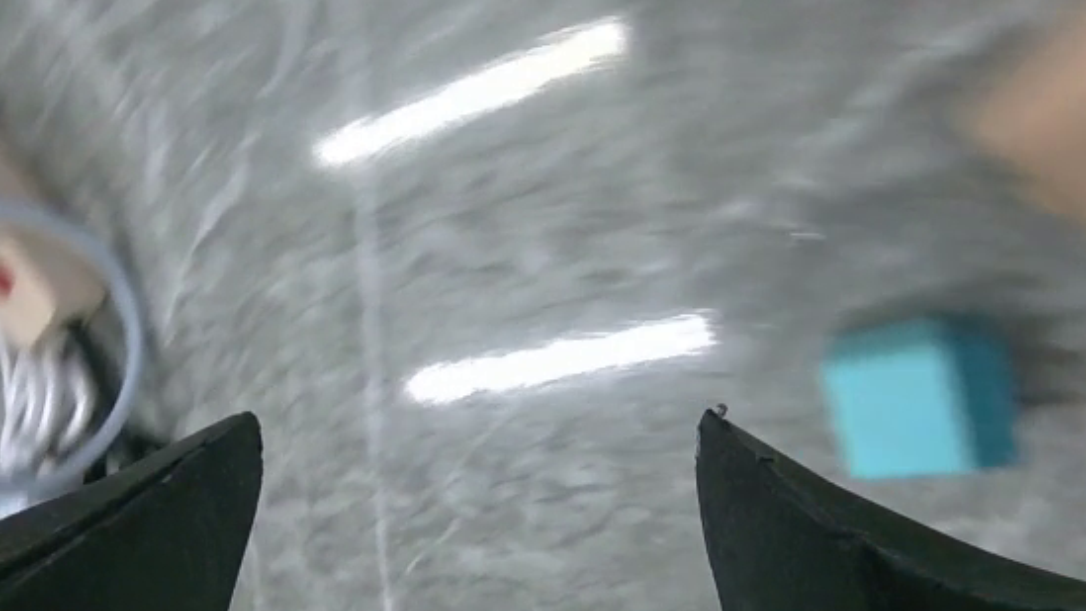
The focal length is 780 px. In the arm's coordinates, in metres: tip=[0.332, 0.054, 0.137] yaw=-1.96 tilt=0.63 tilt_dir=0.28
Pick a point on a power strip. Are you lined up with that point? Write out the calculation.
Power strip: pixel (36, 285)
Spot straight below the gripper: (649, 257)
Gap right in the image ≈ -0.264 m
Gap up in the image ≈ -0.036 m
Image right, in the arm's axes = (cos(yaw), sin(yaw)) = (cos(-1.96), sin(-1.96)) = (-0.379, -0.925)
Image up, in the arm's axes = (-sin(yaw), cos(yaw)) = (0.925, -0.379)
Move = gap right × image right + gap up × image up = -0.264 × (-0.379, -0.925) + (-0.036) × (0.925, -0.379) = (0.067, 0.258) m
Target = tip + move = (0.332, 0.054) + (0.067, 0.258) = (0.399, 0.312) m
Distance to move = √(0.067² + 0.258²) = 0.267 m
Lined up (within 0.02 m)? 0.267 ≥ 0.02, so no
